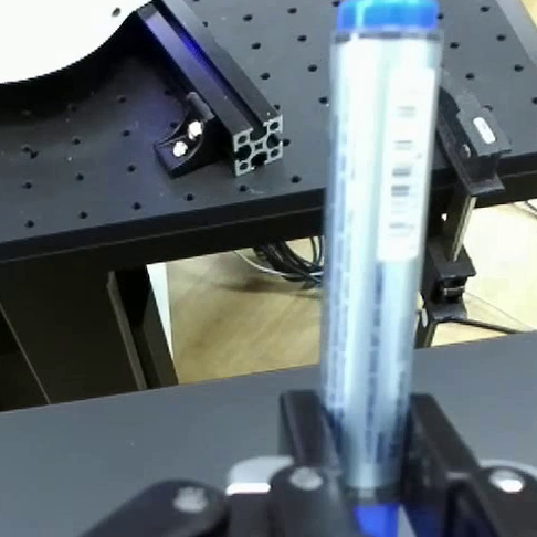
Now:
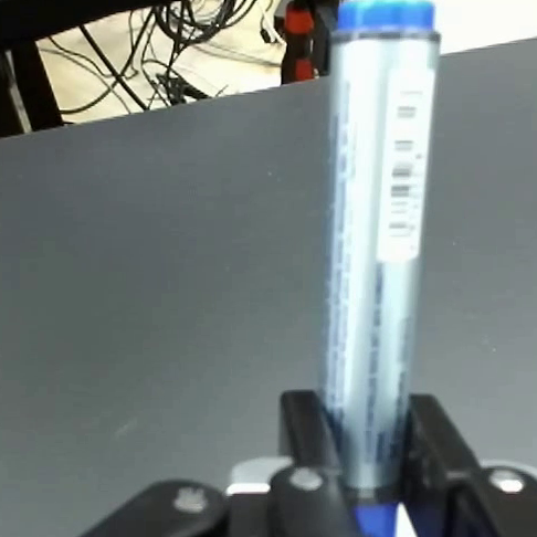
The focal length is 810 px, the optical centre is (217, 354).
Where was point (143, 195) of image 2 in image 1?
hidden
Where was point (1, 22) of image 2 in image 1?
[114, 262]
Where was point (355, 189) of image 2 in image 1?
moved
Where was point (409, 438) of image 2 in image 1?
on the gripper
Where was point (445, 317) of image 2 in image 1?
out of view
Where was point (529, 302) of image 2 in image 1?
out of view
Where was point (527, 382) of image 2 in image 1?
out of view
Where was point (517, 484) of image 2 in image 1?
on the gripper
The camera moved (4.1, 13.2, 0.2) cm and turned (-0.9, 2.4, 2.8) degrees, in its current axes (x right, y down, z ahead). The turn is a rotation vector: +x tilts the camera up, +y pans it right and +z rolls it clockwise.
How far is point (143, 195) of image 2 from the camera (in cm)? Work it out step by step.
In image 1: hidden, so can't triangulate
Estimated depth: about 40.1 cm
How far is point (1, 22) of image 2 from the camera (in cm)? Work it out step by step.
In image 1: (114, 262)
Lens distortion: small
With the camera's turn undone = (114, 262) rotated by (0.9, -2.4, -2.8) degrees = (74, 254)
Disparity in y = 254 - 22 = 232 px
Pixels from centre = 254 - 354 = -100 px
Depth = (focal length * move down - pixels from centre * move ahead) / disparity = (810 * 13.2 - (-100) * 0.2) / 232 = (10692 - (-20)) / 232 = 10712 / 232 = 46.2 cm
